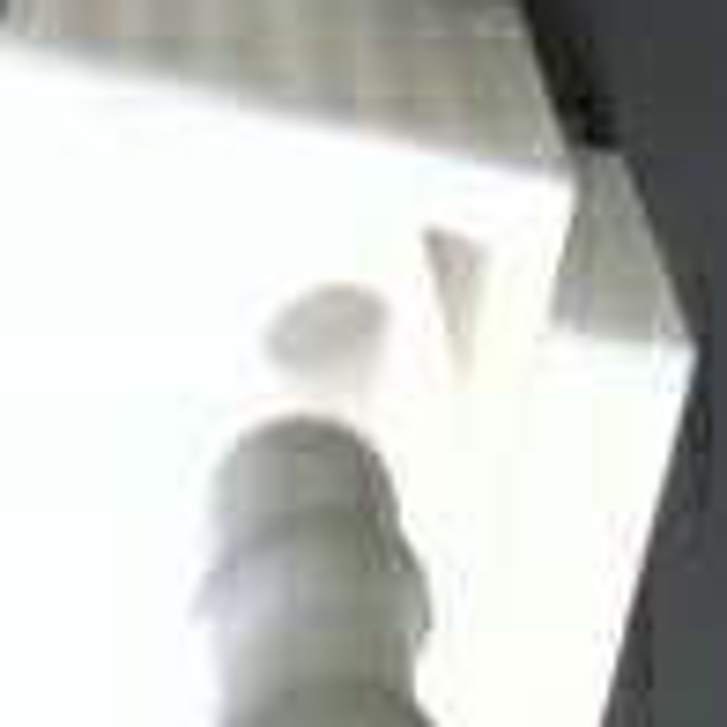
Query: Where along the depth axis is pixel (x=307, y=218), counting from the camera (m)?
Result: 0.144m
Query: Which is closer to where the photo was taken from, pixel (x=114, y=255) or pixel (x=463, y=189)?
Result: pixel (x=463, y=189)
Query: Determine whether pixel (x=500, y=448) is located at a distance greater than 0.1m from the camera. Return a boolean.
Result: true
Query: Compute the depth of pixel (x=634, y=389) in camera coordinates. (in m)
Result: 0.156m
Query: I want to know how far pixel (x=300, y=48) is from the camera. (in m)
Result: 0.143m
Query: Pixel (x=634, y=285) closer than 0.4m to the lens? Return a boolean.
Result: true
